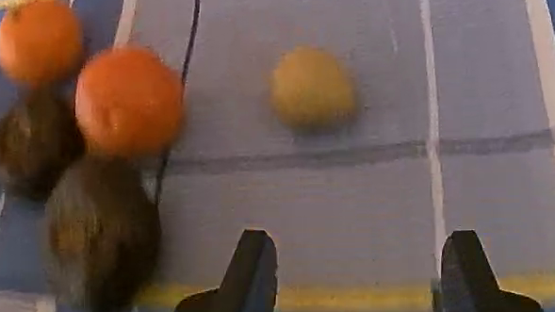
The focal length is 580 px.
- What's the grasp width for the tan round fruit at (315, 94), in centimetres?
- 2.6cm.
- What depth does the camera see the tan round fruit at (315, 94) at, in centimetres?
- 17.5cm.
